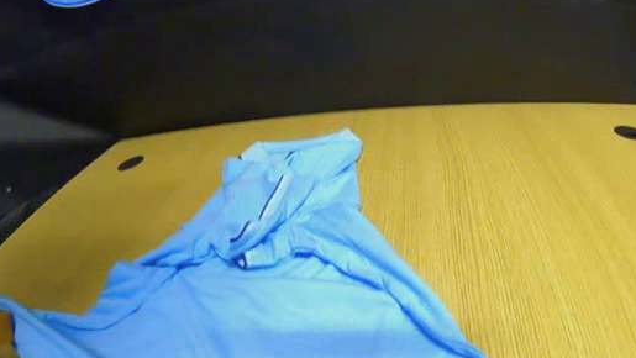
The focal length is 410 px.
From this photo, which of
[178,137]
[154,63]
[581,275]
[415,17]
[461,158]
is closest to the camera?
[581,275]

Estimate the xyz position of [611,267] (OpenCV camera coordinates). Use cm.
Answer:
(24.2, 8.0, 25.4)

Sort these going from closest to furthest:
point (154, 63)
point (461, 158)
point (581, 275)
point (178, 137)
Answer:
1. point (581, 275)
2. point (461, 158)
3. point (154, 63)
4. point (178, 137)

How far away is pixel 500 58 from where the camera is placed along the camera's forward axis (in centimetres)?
57.3

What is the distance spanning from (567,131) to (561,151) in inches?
3.09

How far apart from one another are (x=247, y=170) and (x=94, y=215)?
26.0 cm

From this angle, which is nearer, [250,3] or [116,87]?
[250,3]

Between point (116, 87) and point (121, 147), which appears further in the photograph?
point (121, 147)

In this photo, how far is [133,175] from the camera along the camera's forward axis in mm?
625

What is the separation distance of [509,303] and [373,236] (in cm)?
13.3

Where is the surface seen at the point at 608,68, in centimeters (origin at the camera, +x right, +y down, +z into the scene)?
(49.2, -23.5, 52.9)

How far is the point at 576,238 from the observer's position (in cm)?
29.5

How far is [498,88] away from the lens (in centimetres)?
61.4

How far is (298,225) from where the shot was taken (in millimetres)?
390

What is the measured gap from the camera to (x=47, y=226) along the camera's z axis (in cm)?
53.7

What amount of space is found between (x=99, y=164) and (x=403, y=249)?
0.661m

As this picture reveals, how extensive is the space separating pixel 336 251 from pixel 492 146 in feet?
0.915

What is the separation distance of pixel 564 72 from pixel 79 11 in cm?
85.2

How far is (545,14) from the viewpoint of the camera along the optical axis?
19.50 inches

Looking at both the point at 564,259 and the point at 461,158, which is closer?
the point at 564,259

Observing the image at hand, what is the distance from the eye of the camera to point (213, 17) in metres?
0.575

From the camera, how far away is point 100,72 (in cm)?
65.0

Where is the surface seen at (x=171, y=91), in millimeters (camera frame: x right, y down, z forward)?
(-279, -187, 695)
